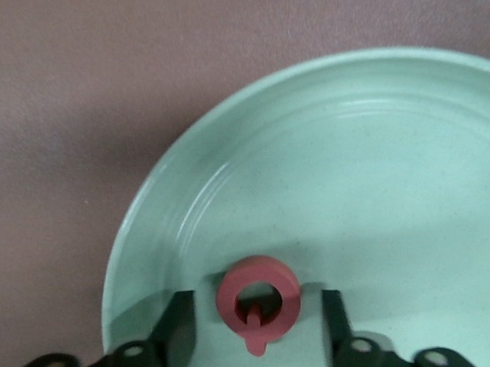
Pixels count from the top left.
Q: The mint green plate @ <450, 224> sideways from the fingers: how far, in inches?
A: For the fingers to line up with the mint green plate @ <450, 224>, the hand should shift 2.9 in right.
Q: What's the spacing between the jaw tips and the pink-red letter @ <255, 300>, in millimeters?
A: Measured at the fingertips, my distance to the pink-red letter @ <255, 300> is 4 mm.
